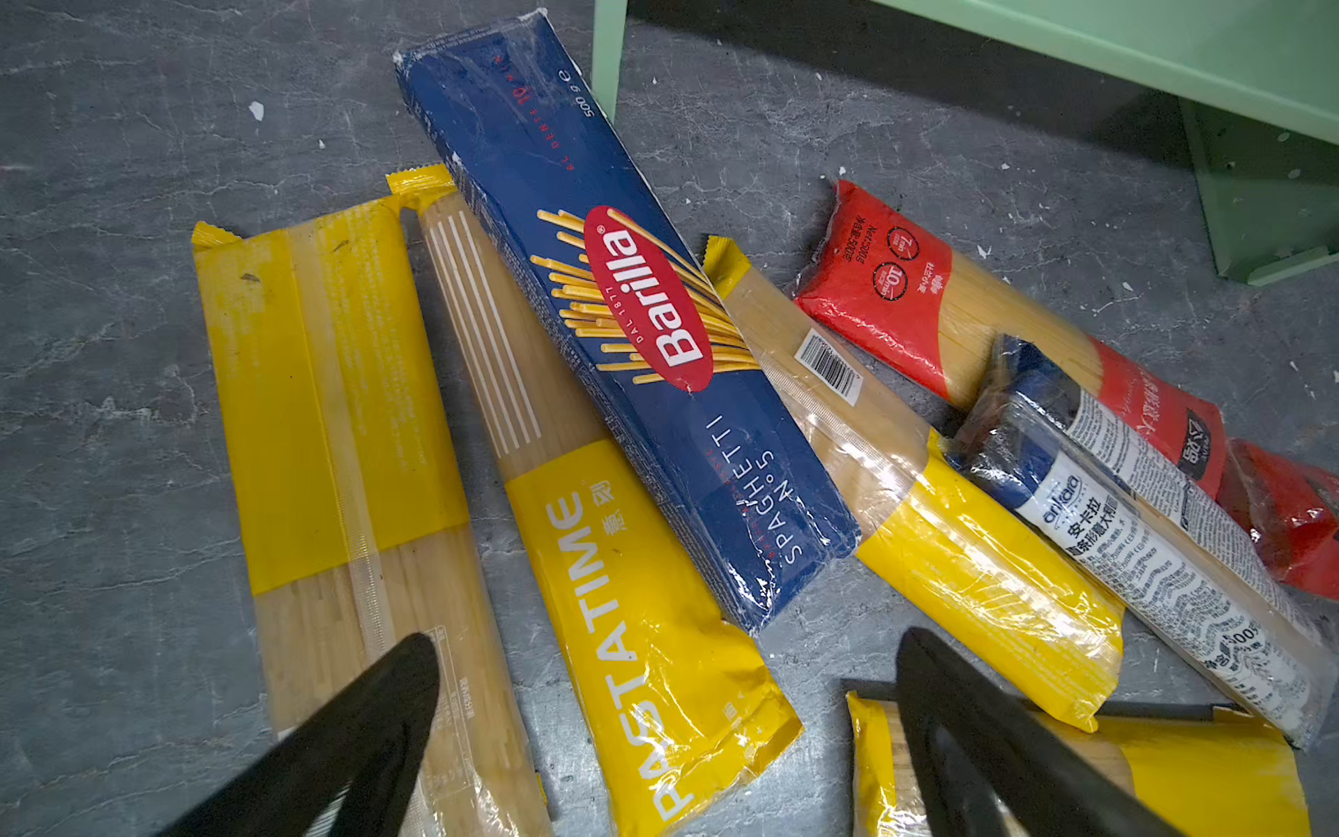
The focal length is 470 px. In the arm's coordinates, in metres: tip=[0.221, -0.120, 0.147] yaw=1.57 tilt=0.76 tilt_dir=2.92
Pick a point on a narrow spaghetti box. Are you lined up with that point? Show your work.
Narrow spaghetti box: at (616, 286)
Spot straight below the gripper: (611, 600)
Offset right in the picture ≈ -0.004 m
Offset up in the picture ≈ 0.117 m
Picture right, in the arm's axes = (cos(yaw), sin(yaw)) = (cos(1.57), sin(1.57)) = (0.001, 1.000)
Picture up, in the arm's axes = (-sin(yaw), cos(yaw)) = (-1.000, 0.001)
Move = offset right × picture right + offset up × picture up = -0.004 × (0.001, 1.000) + 0.117 × (-1.000, 0.001) = (-0.117, -0.004) m
Goal = tip + move = (0.221, -0.120) + (-0.117, -0.004) = (0.104, -0.124) m
Distance to move = √((-0.117)² + (-0.004)²) = 0.117 m
Lined up (within 0.02 m)? 0.117 ≥ 0.02, so no
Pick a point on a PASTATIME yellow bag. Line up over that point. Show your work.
PASTATIME yellow bag: at (685, 707)
Spot straight below the gripper: (611, 600)
Offset right in the picture ≈ 0.032 m
Offset up in the picture ≈ -0.041 m
Picture right, in the arm's axes = (cos(yaw), sin(yaw)) = (cos(1.57), sin(1.57)) = (0.001, 1.000)
Picture up, in the arm's axes = (-sin(yaw), cos(yaw)) = (-1.000, 0.001)
Move = offset right × picture right + offset up × picture up = 0.032 × (0.001, 1.000) + (-0.041) × (-1.000, 0.001) = (0.041, 0.032) m
Goal = tip + move = (0.221, -0.120) + (0.041, 0.032) = (0.262, -0.088) m
Distance to move = √(0.041² + 0.032²) = 0.052 m
Lined up already (within 0.02 m)? 0.052 ≥ 0.02, so no
